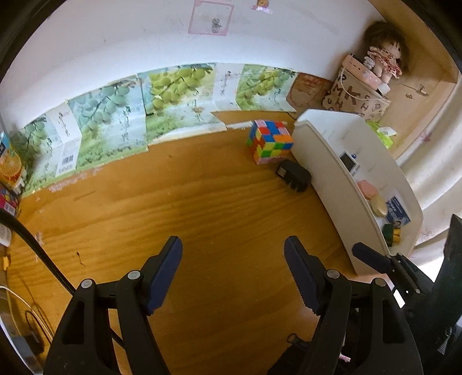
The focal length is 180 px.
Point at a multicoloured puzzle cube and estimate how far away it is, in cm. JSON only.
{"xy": [270, 142], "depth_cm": 26.0}
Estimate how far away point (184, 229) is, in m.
0.228
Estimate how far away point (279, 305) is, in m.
0.196
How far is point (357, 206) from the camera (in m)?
0.208
